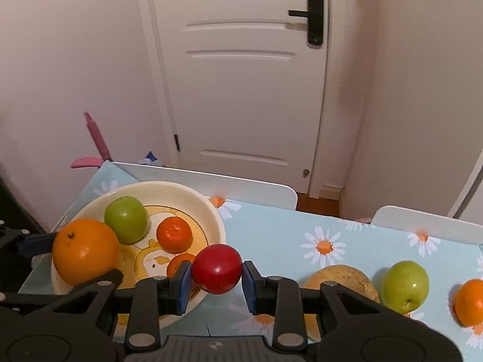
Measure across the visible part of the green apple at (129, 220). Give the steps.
True size ≈ 5.4 cm
Opposite edges: (114, 200), (142, 238)
Size in pixels = √((142 − 114)² + (238 − 200)²) = 47 px
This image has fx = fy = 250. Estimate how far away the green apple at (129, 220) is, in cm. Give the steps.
Distance from the camera = focal length × true size ÷ size in pixels = 250 × 5.4 ÷ 47 = 28.7 cm
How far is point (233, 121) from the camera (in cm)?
120.8
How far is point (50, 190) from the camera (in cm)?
72.0
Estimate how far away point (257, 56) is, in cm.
93.7
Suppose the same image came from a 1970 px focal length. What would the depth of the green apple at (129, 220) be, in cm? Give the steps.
Distance from the camera = focal length × true size ÷ size in pixels = 1970 × 5.4 ÷ 47 = 226.3 cm
